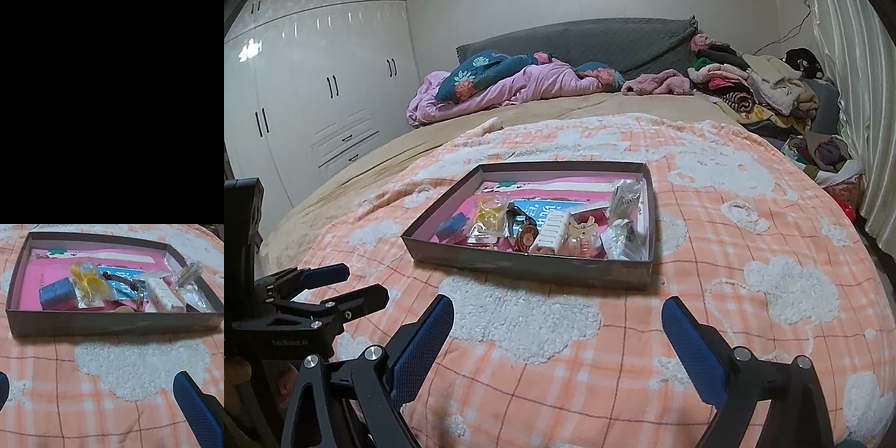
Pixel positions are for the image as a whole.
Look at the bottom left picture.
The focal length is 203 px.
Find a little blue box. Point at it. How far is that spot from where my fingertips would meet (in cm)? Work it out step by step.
Where the fingertips would meet: pixel (89, 371), depth ≈ 13.1 cm
Little blue box: pixel (57, 294), depth ≈ 23.3 cm
Ahead = object depth - fingertip depth = 23.3 - 13.1 = 10.2 cm
Right of the fingertips ≈ -3.7 cm
Down from the fingertips ≈ -6.4 cm
Straight-line distance = √(ahead² + right² + down²) = √(10.2² + (-3.7)² + (-6.4)²) = 12.6 cm
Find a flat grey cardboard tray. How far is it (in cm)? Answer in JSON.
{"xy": [116, 323], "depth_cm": 22.6}
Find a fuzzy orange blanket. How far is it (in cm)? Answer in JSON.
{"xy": [57, 405], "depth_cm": 17.7}
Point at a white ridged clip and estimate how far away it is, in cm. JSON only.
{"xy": [166, 296], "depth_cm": 25.0}
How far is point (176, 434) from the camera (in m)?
0.167
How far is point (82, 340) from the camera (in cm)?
23.4
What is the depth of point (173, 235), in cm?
57.8
